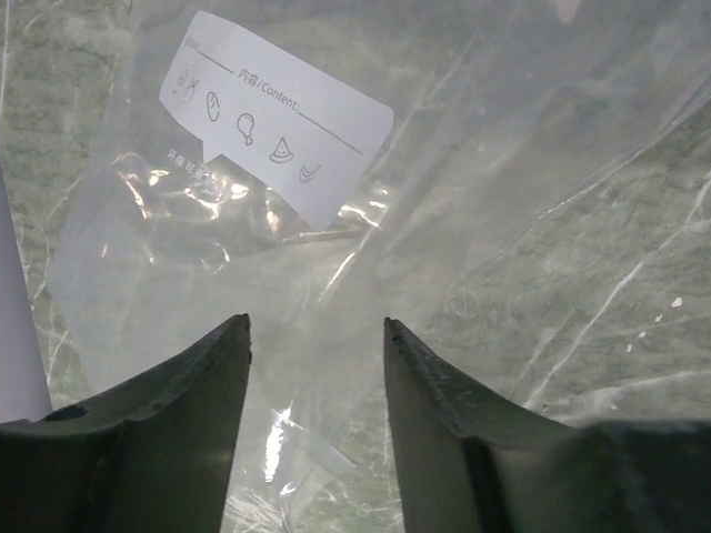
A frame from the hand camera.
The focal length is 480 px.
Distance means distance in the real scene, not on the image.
What's the straight distance from the point at (198, 479) over to the point at (458, 418)? No need to be exact. Spell it out. Fifty-three millimetres.
Depth estimate for the point at (146, 30), please. No need to be exact. Spell it out. Two hundred forty-three millimetres.
Who is nearer to the camera, the point at (497, 368) or the point at (426, 385)? The point at (426, 385).
Using depth, how far is the point at (426, 385) from the point at (497, 368)? No need to be exact. Spell it out. One hundred eighty-one millimetres.
